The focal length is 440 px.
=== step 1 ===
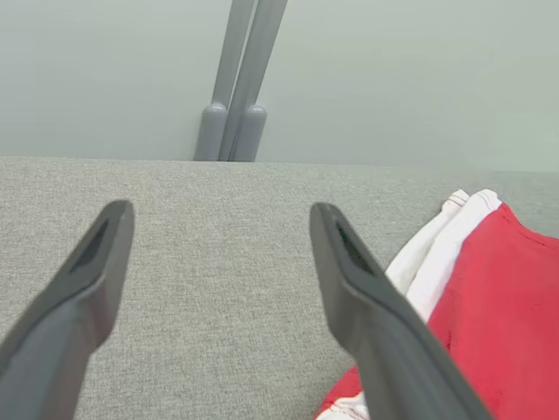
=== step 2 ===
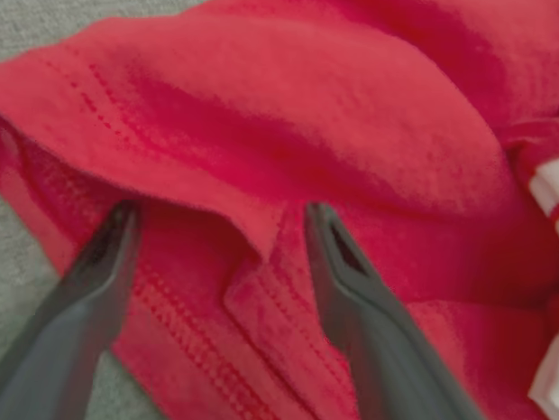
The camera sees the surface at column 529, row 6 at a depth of 14.8 cm.
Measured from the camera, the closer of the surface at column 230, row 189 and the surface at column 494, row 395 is the surface at column 230, row 189.
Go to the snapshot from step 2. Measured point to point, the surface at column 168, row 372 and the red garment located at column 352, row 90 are 7.8 cm apart.
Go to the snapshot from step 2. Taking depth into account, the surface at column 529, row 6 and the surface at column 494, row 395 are 11.8 cm apart.
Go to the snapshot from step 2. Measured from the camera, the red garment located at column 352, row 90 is 11.0 cm away.
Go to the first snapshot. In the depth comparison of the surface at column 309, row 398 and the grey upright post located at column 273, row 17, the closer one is the surface at column 309, row 398.
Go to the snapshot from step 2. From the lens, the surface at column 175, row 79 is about 9.1 cm away.
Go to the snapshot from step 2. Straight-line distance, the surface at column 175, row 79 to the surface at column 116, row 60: 1.3 cm.
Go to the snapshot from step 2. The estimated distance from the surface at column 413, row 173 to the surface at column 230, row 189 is 4.7 cm.
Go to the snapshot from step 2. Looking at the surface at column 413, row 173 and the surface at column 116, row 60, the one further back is the surface at column 413, row 173.
